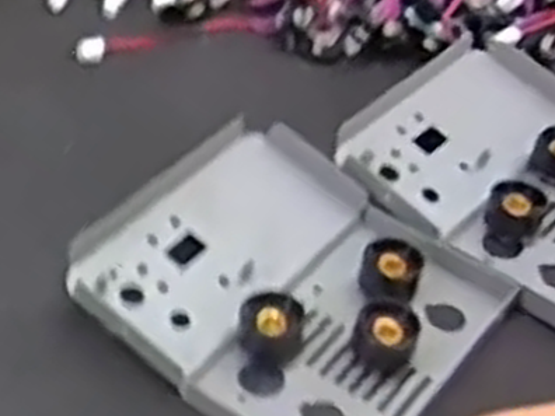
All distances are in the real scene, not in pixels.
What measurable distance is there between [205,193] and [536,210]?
178 mm

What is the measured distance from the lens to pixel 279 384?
518mm

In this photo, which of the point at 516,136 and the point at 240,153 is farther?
the point at 516,136

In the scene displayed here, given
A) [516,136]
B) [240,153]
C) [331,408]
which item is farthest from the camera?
[516,136]

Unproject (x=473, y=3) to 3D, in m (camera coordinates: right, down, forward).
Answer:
(0.125, -0.131, 0.733)

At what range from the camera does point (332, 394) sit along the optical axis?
520mm

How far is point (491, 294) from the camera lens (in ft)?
1.926

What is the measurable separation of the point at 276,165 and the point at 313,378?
5.21 inches

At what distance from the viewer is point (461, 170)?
0.637 metres

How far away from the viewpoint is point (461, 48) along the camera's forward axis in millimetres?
704

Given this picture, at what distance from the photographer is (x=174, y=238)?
551 millimetres

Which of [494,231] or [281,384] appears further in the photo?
[494,231]

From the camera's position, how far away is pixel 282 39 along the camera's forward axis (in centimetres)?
71.9

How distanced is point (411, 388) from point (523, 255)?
0.383 ft

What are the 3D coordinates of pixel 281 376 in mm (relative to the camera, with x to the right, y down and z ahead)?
(2, 78, 522)

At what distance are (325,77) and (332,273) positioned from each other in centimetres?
18.1

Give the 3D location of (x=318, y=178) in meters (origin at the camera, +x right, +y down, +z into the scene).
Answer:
(0.022, -0.016, 0.606)

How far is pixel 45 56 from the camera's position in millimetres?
694

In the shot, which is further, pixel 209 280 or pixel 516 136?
pixel 516 136

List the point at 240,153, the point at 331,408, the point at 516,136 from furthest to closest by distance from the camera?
1. the point at 516,136
2. the point at 240,153
3. the point at 331,408

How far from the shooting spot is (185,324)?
1.720ft

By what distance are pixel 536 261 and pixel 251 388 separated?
0.182 m

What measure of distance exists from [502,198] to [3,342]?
276mm
